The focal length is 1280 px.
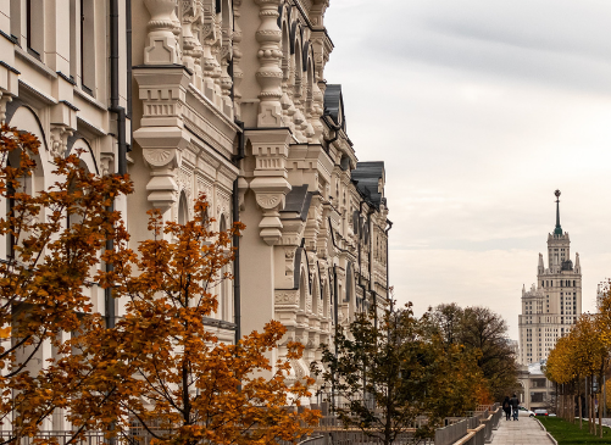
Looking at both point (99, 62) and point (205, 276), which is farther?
point (99, 62)

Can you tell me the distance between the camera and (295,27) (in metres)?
39.9

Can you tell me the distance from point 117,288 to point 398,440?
17.8 m

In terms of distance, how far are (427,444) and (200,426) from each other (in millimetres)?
16175

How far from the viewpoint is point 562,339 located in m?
74.1

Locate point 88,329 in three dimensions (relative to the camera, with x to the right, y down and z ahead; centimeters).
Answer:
(-187, 93, 1120)

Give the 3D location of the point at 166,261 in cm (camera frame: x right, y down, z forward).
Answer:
(-156, 44, 1453)

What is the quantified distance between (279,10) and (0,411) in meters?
27.3

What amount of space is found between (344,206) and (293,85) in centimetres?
2282

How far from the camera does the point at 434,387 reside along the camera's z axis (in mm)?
26206

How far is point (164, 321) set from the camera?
1080cm

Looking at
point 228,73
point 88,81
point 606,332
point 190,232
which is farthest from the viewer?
point 606,332

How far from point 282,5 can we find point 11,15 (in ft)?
56.6

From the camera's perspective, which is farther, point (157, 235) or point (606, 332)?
point (606, 332)

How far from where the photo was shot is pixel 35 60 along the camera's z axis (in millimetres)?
19905

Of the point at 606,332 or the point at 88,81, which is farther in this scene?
the point at 606,332

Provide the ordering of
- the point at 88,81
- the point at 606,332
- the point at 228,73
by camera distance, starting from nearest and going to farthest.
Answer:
the point at 88,81 < the point at 228,73 < the point at 606,332

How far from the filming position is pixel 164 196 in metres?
26.3

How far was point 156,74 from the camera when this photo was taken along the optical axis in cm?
2577

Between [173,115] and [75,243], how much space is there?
16.9 m

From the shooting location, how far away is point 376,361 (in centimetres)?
2636

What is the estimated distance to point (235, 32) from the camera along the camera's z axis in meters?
34.6

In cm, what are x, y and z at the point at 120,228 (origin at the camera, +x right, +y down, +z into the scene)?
(-156, 6, 1096)
